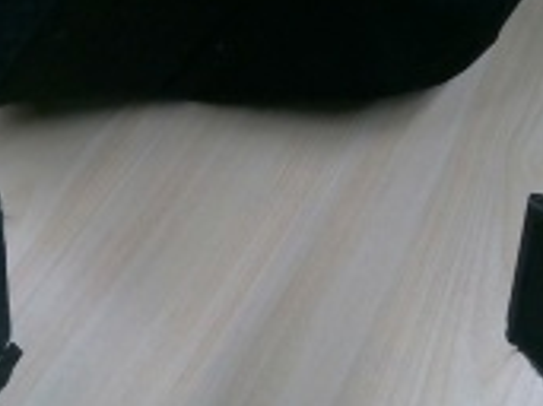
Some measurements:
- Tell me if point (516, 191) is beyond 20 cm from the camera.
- yes
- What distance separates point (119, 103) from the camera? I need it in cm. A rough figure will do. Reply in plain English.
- The camera depth at point (119, 103) is 28 cm.
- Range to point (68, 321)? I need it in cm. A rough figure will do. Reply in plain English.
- The estimated depth of point (68, 321) from the camera is 22 cm.
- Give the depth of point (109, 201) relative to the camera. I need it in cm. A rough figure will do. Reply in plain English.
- The photo places point (109, 201) at a depth of 25 cm.
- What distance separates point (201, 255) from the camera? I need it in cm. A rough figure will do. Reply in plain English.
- The camera sees point (201, 255) at a depth of 24 cm.
